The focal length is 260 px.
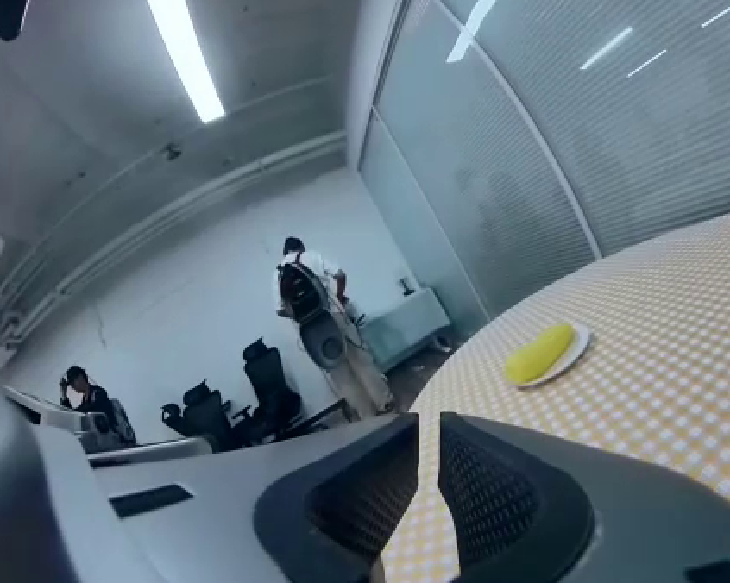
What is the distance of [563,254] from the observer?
93.9 centimetres

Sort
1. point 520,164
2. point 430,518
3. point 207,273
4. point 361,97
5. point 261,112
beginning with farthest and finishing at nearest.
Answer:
point 207,273 → point 261,112 → point 361,97 → point 520,164 → point 430,518

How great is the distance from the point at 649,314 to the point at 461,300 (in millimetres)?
1883

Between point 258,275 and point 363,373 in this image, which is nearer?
point 363,373

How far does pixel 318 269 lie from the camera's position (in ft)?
6.74

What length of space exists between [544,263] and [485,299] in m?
0.69

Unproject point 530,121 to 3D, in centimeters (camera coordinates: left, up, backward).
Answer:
(-62.0, 68.7, -78.2)

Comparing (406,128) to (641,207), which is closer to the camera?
(641,207)

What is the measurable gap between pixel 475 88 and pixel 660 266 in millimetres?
1095

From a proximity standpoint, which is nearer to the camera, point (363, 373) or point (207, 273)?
point (363, 373)

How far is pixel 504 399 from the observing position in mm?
339

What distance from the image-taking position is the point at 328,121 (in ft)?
9.35

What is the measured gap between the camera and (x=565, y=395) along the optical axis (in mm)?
257

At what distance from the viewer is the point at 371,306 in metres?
2.89

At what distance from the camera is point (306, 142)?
8.522 feet

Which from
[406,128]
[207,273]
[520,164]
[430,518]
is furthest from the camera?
[207,273]

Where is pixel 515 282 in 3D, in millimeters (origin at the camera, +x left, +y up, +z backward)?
(-864, 55, -1346)

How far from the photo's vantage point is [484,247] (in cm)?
148.6

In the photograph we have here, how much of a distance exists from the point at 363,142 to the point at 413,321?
1.82 m

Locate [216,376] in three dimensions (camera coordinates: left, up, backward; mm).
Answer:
(1614, -895, -2686)

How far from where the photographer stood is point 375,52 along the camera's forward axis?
142.8 cm

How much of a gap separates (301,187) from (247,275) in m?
1.17

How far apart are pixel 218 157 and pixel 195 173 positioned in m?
0.32
